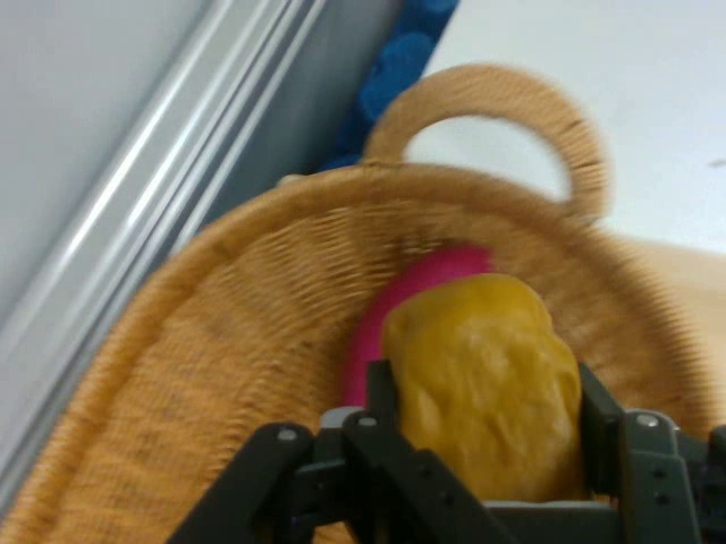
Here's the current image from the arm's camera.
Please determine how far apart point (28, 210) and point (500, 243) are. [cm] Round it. Somewhere around 31 cm.
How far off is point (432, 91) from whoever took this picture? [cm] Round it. It's 29 cm away.
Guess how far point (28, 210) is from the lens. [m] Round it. Maybe 0.46 m.
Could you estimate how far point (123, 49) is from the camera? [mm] It's about 488 mm away.
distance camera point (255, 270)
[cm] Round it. Maybe 35 cm.
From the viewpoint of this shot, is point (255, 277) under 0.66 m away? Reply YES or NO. YES.
